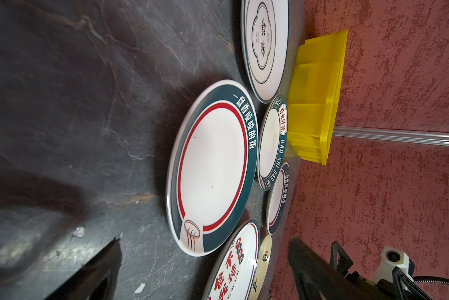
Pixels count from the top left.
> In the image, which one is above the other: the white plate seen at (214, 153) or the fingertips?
The white plate seen at (214, 153)
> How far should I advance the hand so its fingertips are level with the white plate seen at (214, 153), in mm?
113mm
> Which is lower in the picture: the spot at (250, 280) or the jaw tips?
The spot at (250, 280)
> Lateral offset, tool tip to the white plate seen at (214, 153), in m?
Right 0.013m
